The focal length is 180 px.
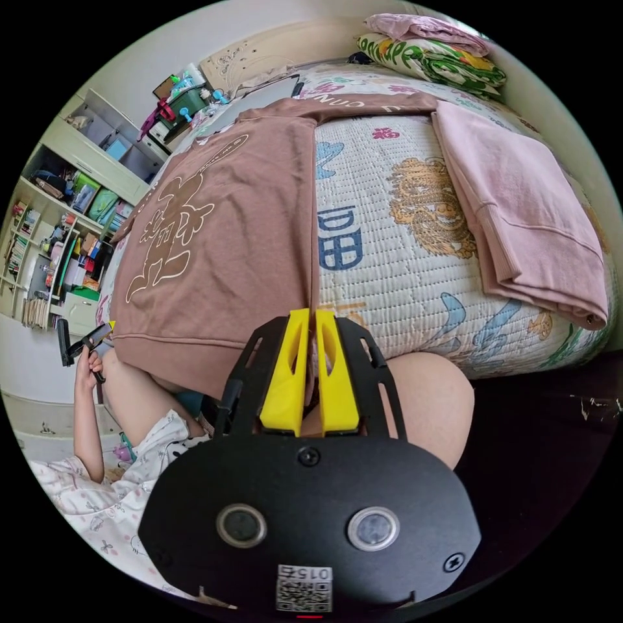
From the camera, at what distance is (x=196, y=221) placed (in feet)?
1.003

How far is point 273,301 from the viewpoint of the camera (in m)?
0.221

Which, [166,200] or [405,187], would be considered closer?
[405,187]

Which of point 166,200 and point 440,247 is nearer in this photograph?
point 440,247

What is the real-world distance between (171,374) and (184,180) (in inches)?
22.73

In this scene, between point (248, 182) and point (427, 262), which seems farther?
point (248, 182)

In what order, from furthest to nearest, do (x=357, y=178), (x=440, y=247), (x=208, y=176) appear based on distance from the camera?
(x=208, y=176) → (x=357, y=178) → (x=440, y=247)

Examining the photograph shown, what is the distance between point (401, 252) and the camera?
0.200 meters

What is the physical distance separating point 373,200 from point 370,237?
0.228 feet

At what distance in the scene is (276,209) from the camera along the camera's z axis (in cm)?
25.0

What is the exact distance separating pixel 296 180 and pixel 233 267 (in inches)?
7.00

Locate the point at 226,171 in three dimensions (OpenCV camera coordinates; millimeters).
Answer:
(-200, -335, 318)

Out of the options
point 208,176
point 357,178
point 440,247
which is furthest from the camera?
point 208,176

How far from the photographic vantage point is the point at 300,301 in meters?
0.214

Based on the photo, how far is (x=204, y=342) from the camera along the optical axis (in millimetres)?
232

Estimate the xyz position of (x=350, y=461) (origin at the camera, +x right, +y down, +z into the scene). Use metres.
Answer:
(0.011, 0.042, 0.043)

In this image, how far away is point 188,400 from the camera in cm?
63.0

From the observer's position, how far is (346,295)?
217mm

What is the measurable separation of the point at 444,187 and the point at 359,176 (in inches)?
5.49

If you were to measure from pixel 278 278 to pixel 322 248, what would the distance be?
7.0 centimetres

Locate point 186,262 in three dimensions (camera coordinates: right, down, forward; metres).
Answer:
(-0.235, -0.100, 0.286)

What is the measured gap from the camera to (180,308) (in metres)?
0.262

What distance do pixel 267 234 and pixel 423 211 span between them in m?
0.222
